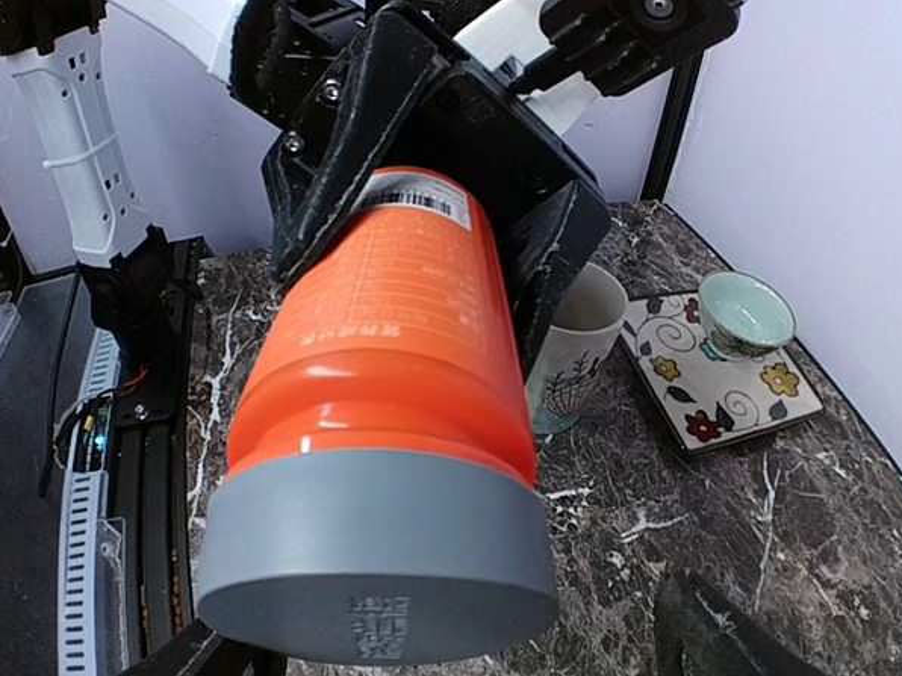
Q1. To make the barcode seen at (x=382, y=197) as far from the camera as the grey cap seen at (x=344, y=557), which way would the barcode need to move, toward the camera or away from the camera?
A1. Toward the camera.

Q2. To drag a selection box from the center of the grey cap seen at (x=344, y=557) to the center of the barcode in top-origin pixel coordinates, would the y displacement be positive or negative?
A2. Negative.

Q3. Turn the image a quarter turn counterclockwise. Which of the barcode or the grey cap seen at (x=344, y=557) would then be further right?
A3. The grey cap.

